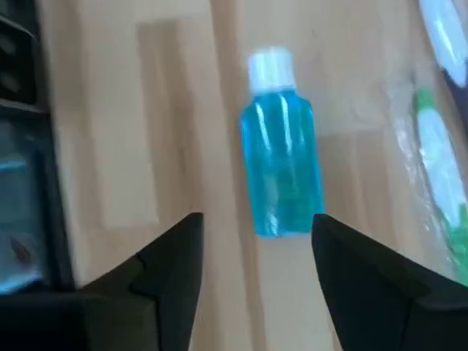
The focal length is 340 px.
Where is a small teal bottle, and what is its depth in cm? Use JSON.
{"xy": [281, 153], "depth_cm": 16.2}
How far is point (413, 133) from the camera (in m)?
0.172
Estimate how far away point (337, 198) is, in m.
0.178
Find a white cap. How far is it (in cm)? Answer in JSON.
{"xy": [269, 62], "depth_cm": 16.1}
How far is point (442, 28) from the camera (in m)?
0.165
